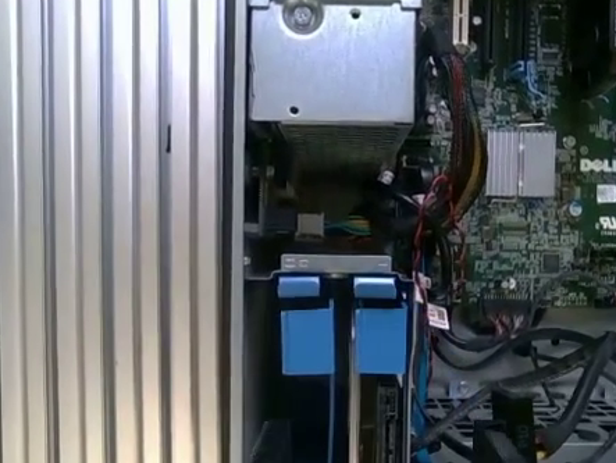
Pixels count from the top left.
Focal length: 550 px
Does point column 188, row 107 lie farther from the camera than point column 250, row 291? True or false?
Answer:
true
Does point column 39, row 235 lie farther from the camera than point column 227, row 227? True or false?
Answer:
true
Does point column 522, row 70 lie farther from the camera than point column 289, row 149? True or false?
Answer:
true
Give me the range from the camera to point column 458, row 216. Tell me briefly.
Answer:
Measured from the camera, point column 458, row 216 is 297 mm away.
